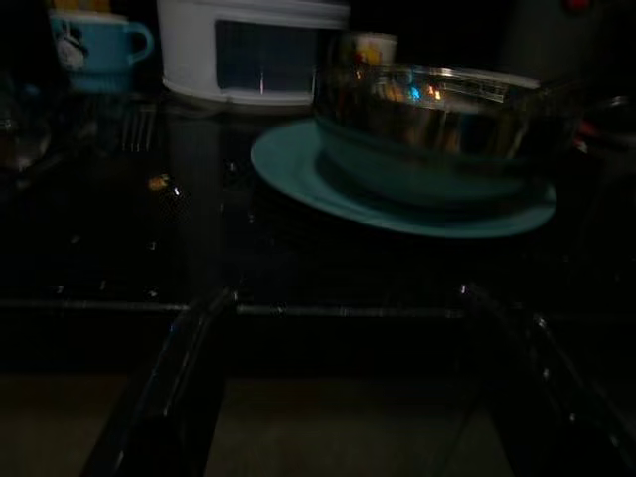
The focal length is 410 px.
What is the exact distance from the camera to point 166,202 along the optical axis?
9.78 inches

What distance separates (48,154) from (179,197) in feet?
0.37

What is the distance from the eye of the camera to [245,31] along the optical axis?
442 millimetres

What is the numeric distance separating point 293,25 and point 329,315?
36.2 cm

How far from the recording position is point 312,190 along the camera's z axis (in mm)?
261

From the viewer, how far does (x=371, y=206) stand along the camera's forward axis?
256 mm

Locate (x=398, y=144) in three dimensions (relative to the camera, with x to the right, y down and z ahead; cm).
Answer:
(4.0, -4.7, 21.1)

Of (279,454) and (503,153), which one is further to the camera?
(279,454)

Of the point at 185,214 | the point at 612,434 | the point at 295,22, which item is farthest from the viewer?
the point at 295,22

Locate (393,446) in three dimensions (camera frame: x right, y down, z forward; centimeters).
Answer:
(4.8, 14.9, 27.8)

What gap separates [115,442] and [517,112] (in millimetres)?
207

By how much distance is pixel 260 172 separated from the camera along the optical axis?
255mm

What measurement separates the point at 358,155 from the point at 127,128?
21.6cm

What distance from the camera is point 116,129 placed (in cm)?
33.2

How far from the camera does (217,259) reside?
201 millimetres

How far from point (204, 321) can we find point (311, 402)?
180 millimetres

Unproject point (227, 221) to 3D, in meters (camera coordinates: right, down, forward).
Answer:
(-0.057, -0.008, 0.235)

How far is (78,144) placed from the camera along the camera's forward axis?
0.30 metres

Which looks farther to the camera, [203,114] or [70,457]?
[203,114]

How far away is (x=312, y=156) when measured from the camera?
1.052ft

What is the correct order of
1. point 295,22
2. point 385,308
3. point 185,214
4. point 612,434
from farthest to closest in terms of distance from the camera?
1. point 295,22
2. point 185,214
3. point 385,308
4. point 612,434

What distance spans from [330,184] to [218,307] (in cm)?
19.9

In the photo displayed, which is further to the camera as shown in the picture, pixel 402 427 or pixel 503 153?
pixel 402 427
